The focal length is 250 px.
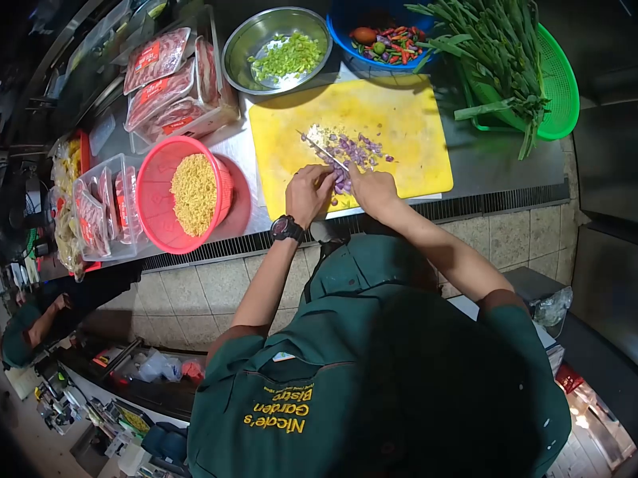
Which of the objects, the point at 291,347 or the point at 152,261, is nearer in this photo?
the point at 291,347

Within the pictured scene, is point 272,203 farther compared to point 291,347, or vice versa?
point 272,203

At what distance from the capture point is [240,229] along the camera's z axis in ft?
1.952

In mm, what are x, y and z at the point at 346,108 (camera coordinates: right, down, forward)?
(60, -297, 496)

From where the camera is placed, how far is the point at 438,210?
1.272 metres

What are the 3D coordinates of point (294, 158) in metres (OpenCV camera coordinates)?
(-0.056, -0.182, 0.537)

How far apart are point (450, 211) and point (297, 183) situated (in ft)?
3.768

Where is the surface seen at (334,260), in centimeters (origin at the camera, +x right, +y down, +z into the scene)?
(3.3, 4.5, 50.5)

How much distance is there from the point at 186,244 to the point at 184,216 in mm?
79

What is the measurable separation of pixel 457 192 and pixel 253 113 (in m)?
0.535

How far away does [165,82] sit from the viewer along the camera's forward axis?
0.389 m

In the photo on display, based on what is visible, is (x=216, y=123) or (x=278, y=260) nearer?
(x=278, y=260)

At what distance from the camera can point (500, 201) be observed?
1.217 meters

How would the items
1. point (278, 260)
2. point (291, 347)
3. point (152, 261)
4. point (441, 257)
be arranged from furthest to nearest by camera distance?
point (152, 261) → point (278, 260) → point (441, 257) → point (291, 347)

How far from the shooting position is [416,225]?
0.378 meters

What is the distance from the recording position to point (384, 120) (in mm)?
496

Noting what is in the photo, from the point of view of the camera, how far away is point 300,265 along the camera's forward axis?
4.696 feet

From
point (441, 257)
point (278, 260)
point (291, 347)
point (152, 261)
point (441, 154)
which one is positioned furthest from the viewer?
point (152, 261)

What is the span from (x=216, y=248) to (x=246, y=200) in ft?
3.484

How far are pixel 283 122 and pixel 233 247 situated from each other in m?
1.124

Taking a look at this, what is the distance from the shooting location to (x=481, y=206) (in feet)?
4.056

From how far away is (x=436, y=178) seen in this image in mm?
509

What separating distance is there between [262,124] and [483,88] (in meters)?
0.497
